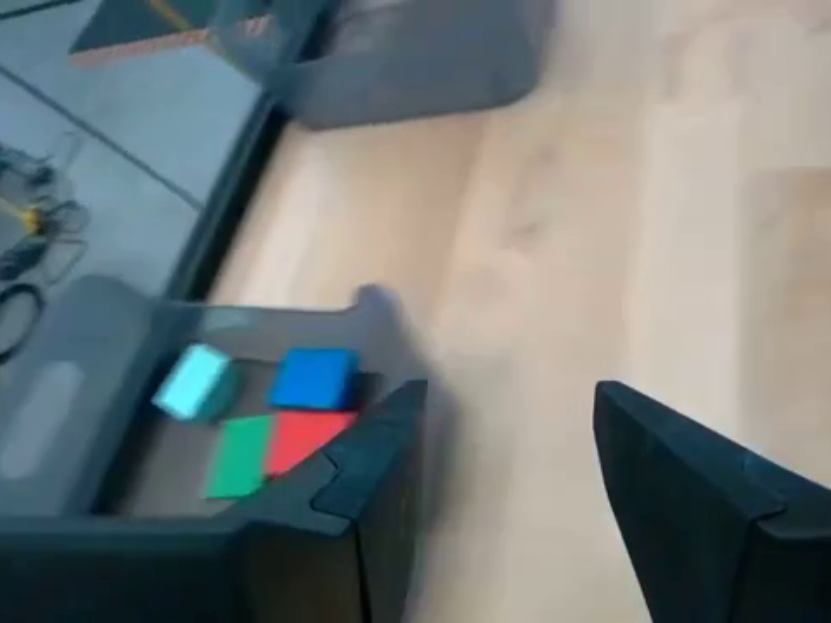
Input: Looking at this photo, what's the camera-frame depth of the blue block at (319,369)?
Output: 259 mm
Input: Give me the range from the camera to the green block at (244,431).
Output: 262 mm
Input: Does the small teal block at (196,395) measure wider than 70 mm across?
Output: no
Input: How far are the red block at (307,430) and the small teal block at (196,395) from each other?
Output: 81 mm
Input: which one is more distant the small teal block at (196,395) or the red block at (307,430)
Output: the small teal block
